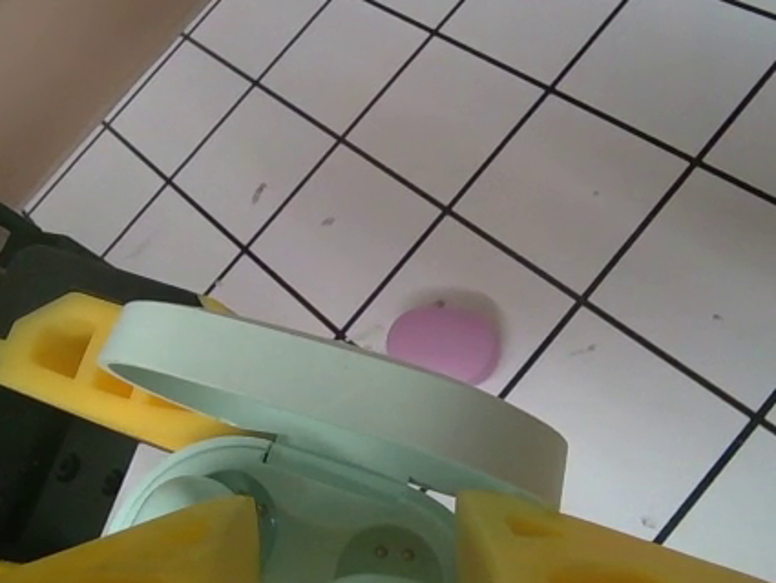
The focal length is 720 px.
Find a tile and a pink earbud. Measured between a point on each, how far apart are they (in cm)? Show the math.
Tile: pixel (671, 57), depth ≈ 42.5 cm
Pink earbud: pixel (442, 335), depth ≈ 41.0 cm
Difference in the image plane ≈ 21.3 cm
Depth difference = 42.5 - 41.0 = 1.5 cm
Total distance = sqrt(difference in the image plane^2 + depth difference^2) = sqrt(21.3^2 + 1.5^2) = 21.4 cm
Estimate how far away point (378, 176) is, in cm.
47.4
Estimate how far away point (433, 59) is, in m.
0.494
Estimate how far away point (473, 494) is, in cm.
8.5
